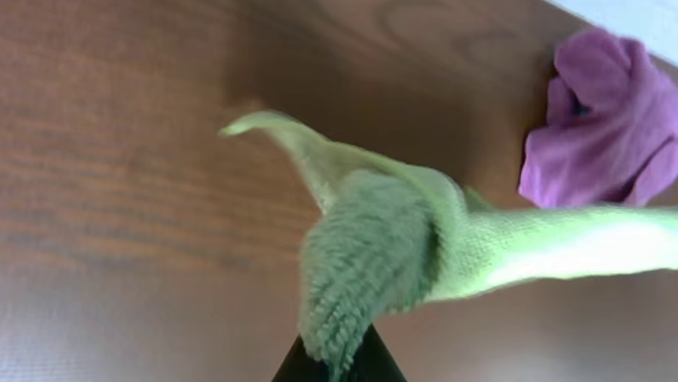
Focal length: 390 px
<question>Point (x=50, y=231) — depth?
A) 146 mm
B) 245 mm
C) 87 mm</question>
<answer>B) 245 mm</answer>
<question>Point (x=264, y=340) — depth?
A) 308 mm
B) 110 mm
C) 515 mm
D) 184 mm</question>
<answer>A) 308 mm</answer>
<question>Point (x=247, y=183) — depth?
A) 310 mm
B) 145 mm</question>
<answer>A) 310 mm</answer>
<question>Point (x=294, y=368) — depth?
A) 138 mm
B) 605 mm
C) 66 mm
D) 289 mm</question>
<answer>C) 66 mm</answer>
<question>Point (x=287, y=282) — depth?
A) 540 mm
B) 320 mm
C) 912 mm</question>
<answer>B) 320 mm</answer>
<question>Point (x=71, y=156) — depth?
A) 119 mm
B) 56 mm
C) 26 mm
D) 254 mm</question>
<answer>D) 254 mm</answer>
